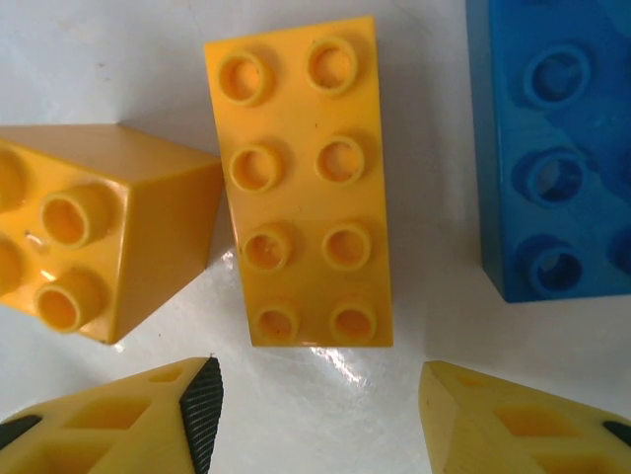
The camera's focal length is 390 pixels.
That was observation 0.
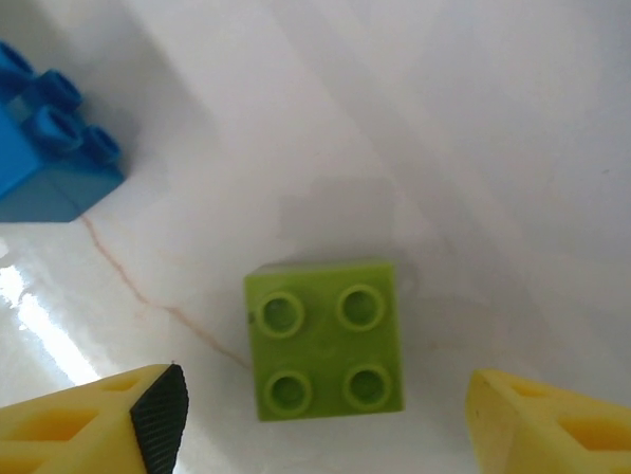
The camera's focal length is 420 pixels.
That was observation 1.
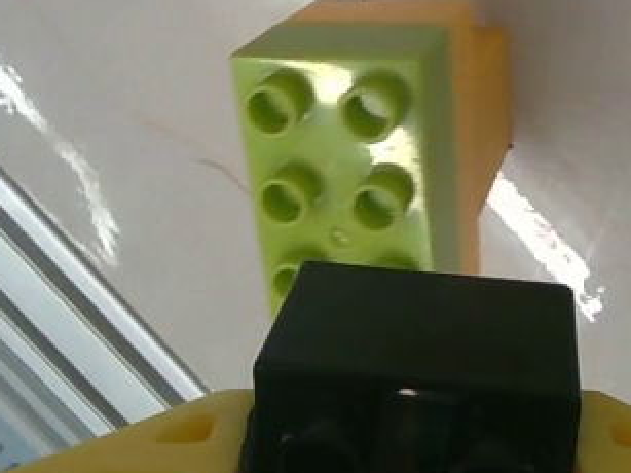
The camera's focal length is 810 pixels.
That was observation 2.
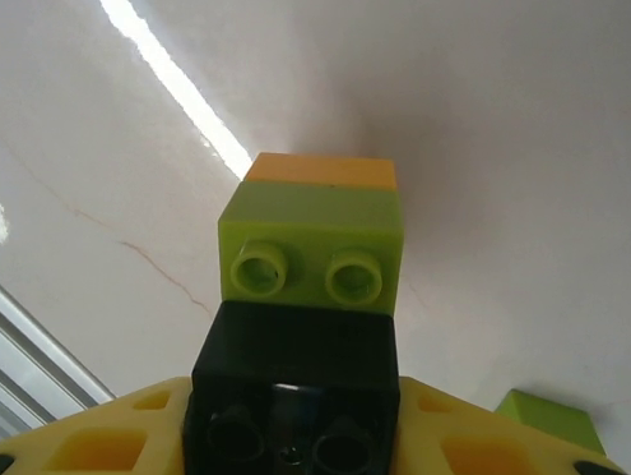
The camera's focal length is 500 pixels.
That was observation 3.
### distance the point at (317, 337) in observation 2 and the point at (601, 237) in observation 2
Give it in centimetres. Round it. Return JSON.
{"answer_cm": 14}

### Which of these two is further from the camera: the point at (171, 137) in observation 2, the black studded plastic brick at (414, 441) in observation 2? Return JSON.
{"answer": "point at (171, 137) in observation 2"}

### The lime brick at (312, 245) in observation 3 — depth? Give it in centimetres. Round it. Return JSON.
{"answer_cm": 9}

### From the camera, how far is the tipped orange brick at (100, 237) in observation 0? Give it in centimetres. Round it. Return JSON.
{"answer_cm": 6}

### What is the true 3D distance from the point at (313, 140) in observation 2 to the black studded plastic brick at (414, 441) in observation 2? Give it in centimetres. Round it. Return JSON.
{"answer_cm": 6}

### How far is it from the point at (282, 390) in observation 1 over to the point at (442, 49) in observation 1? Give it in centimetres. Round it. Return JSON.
{"answer_cm": 9}

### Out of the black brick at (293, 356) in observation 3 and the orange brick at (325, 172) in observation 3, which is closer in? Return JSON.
{"answer": "black brick"}

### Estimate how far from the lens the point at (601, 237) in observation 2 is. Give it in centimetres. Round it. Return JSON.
{"answer_cm": 20}

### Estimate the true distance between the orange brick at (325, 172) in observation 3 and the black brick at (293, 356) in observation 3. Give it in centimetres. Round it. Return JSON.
{"answer_cm": 5}

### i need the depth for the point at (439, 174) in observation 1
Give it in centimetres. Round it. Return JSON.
{"answer_cm": 10}

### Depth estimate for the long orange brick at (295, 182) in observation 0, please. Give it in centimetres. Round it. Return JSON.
{"answer_cm": 7}

